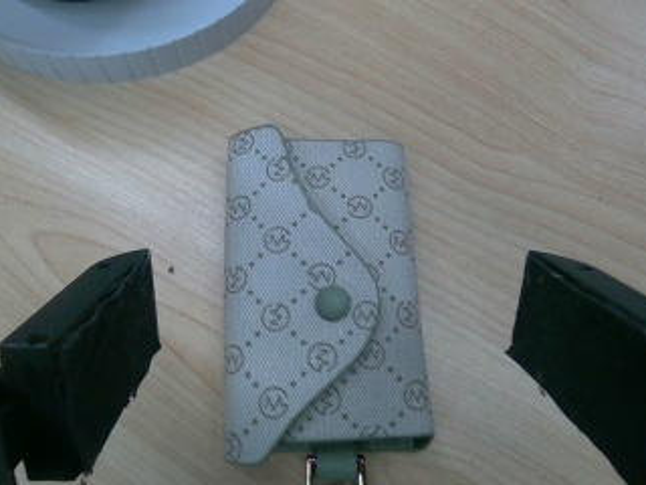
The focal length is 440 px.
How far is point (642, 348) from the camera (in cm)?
6.3
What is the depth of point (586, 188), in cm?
17.6
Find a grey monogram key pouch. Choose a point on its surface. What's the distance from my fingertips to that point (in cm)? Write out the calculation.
Where the fingertips would meet: pixel (330, 267), depth ≈ 11.2 cm
Grey monogram key pouch: pixel (324, 348), depth ≈ 12.8 cm
Forward = object depth - fingertip depth = 12.8 - 11.2 = 1.6 cm
Right of the fingertips ≈ -0.1 cm
Down from the fingertips ≈ 2.4 cm
Total distance = √(forward² + right² + down²) = √(1.6² + (-0.1)² + 2.4²) = 2.9 cm
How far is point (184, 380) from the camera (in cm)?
14.9
